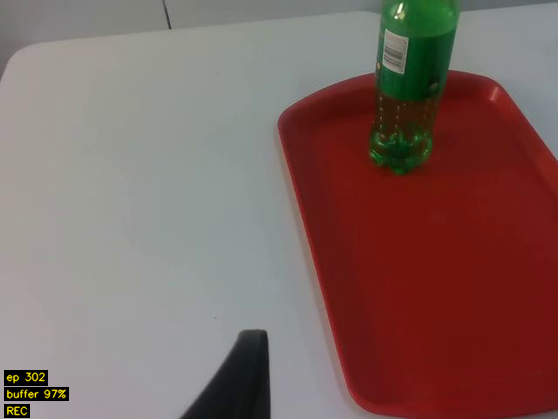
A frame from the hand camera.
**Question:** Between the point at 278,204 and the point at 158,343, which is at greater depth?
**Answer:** The point at 278,204

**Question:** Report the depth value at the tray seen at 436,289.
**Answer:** Around 45.1 centimeters

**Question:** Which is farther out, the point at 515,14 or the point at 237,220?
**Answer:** The point at 515,14

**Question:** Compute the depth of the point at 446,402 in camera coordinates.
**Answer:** Around 38.1 centimeters

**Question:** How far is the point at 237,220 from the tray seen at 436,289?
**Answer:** Around 19.0 centimeters

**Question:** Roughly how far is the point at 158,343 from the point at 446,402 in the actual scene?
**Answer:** Around 22.3 centimeters

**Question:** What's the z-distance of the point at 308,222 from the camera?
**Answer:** Around 49.0 centimeters

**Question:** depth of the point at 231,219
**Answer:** Around 51.0 centimeters

